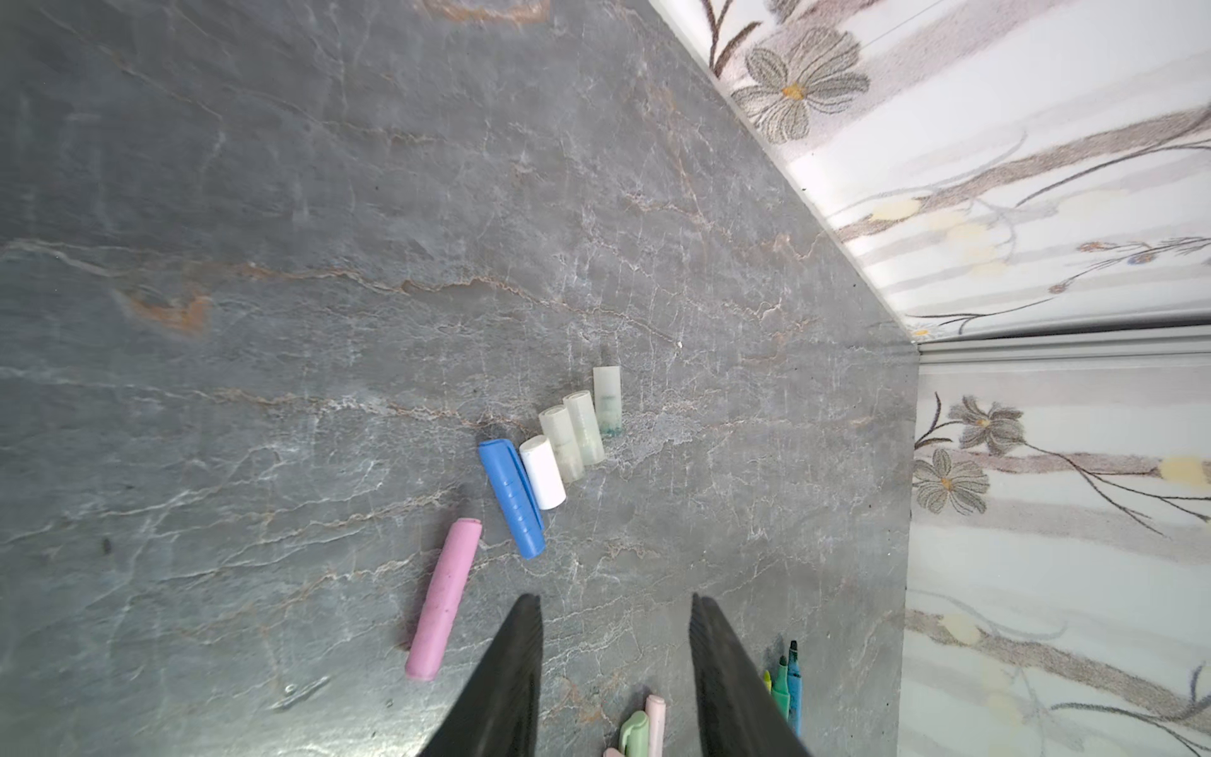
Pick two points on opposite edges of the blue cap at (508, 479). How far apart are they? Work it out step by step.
True size ≈ 5.7 cm
Endpoints: (492, 440), (539, 553)
Size in pixels = √((539 - 492)² + (553 - 440)²) = 122 px
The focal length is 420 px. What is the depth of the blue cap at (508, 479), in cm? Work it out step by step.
Distance from the camera = focal length × true size / size in pixels = 420 × 5.7 / 122 = 19.6 cm
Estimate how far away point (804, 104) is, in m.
0.379
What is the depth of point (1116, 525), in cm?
56.5
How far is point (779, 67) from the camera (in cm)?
35.2
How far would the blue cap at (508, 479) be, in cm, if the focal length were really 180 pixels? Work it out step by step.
Distance from the camera = focal length × true size / size in pixels = 180 × 5.7 / 122 = 8.4 cm
